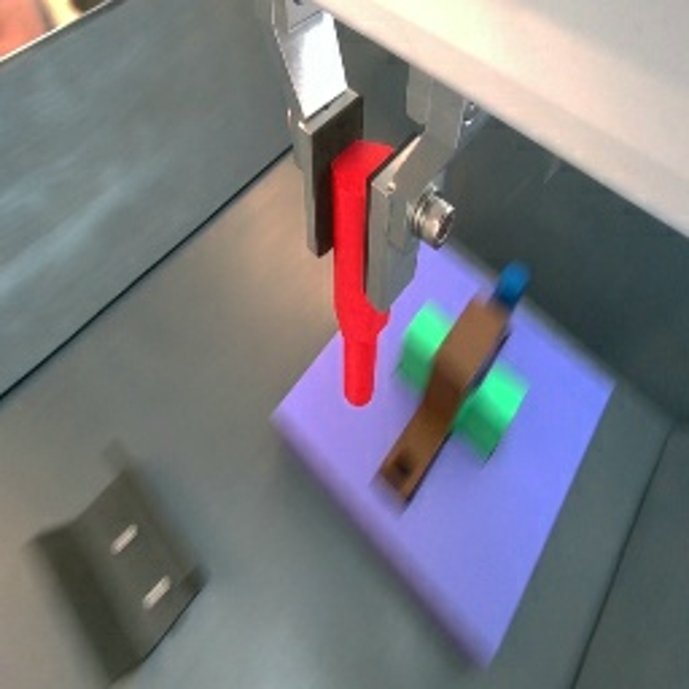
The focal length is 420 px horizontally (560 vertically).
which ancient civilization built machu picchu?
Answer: the inca built machu picchu.
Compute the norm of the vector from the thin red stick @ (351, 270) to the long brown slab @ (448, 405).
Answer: 8.8 inches.
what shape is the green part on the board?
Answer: it looks like a cylinder lying on its side.
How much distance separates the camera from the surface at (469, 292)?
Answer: 17.5 inches.
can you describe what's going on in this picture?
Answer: a metal gripper is holding a red peg-like piece above a purple board with green, brown and blue parts on it, inside a grey bin with a dark metal bracket off to the side.
